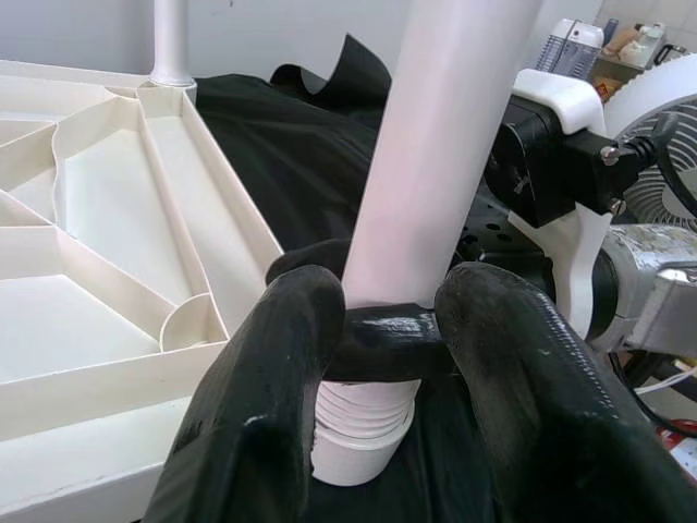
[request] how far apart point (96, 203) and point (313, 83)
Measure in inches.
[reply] about 15.2 inches
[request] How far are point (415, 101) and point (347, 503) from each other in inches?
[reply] about 6.3 inches
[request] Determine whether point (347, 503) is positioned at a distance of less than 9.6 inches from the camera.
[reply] yes
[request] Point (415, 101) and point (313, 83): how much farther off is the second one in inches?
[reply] about 18.3 inches
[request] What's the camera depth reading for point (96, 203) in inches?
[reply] about 11.1 inches
